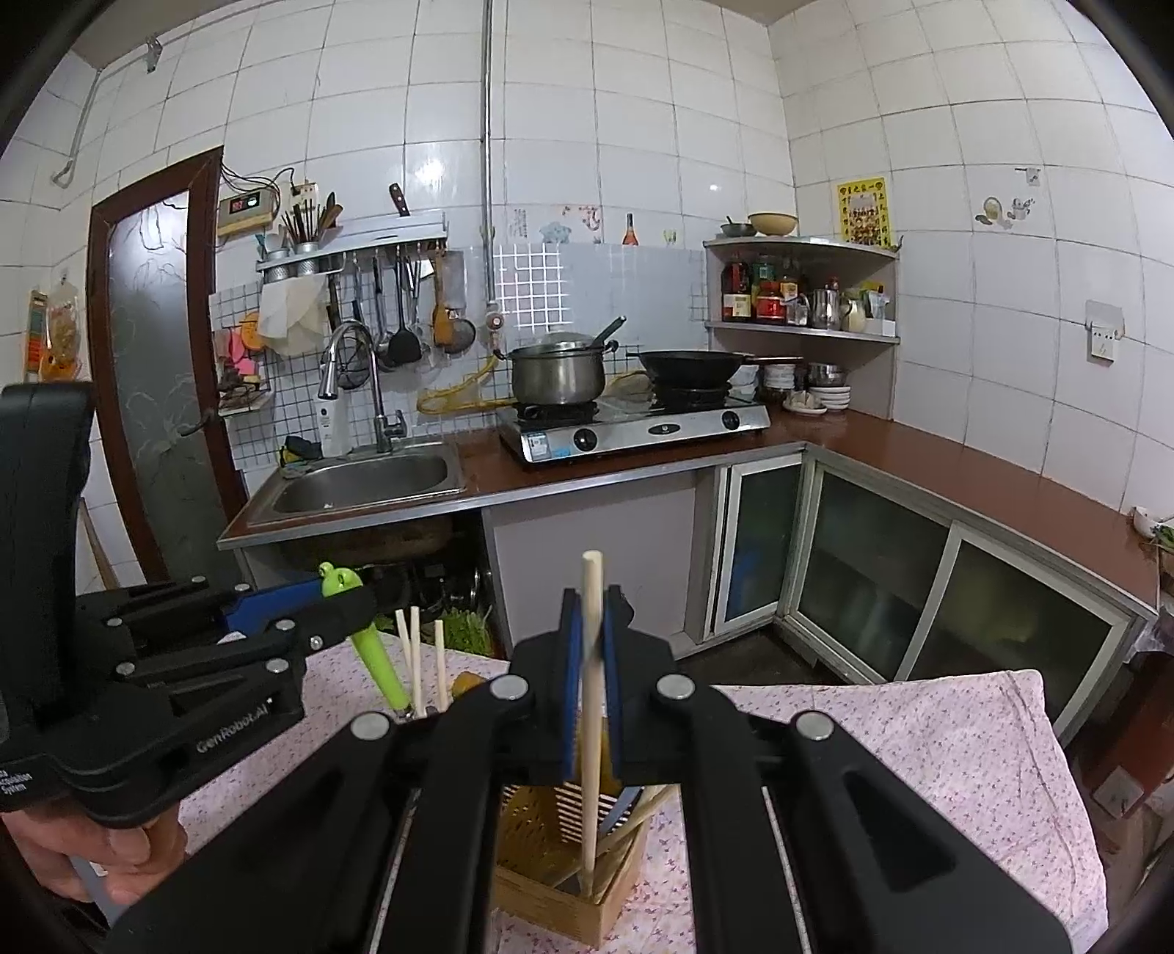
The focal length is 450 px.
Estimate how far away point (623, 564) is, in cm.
119.6
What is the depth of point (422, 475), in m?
1.112
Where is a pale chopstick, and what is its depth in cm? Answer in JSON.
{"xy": [588, 624], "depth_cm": 11.5}
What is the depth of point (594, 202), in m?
1.342
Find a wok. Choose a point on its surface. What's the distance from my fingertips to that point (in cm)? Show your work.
Where the fingertips would meet: at (591, 606), depth ≈ 12.9 cm
Wok: at (674, 369), depth ≈ 123.1 cm
Ahead = object depth - fingertip depth = 123.1 - 12.9 = 110.2 cm
Right of the fingertips ≈ 24.4 cm
Down from the fingertips ≈ -35.2 cm
Distance = √(ahead² + right² + down²) = √(110.2² + 24.4² + (-35.2)²) = 118.2 cm
